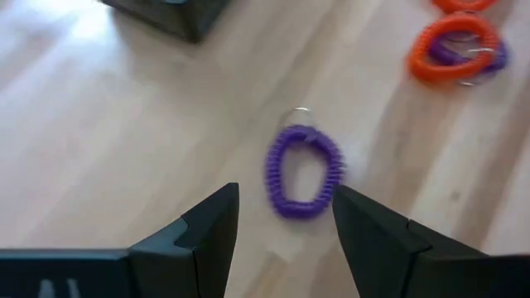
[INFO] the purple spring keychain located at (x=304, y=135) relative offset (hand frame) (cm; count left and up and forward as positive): [-1.3, 0.8, 6.5]
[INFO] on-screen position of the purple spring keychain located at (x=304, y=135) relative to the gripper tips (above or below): above
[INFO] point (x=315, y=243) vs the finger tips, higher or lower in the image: lower
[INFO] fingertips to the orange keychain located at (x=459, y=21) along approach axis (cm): 10.9
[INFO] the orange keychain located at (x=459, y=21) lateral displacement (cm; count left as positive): -12.3
